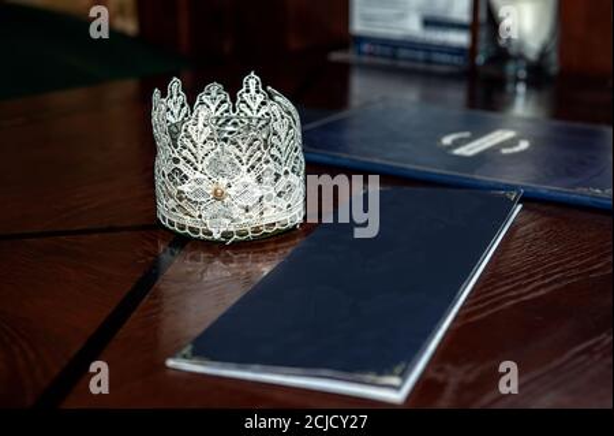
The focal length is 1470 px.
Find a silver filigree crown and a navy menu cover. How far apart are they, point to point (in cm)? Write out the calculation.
Silver filigree crown: at (228, 161), depth ≈ 77.6 cm
Navy menu cover: at (360, 298), depth ≈ 71.2 cm
Offset across the image ≈ 9.6 cm
Depth offset = 77.6 - 71.2 = 6.4 cm
Total distance = √(offset across the image² + depth offset²) = √(9.6² + 6.4²) = 11.5 cm
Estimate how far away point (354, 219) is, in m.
0.831
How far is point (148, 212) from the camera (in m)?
0.864
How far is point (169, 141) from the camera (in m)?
0.789
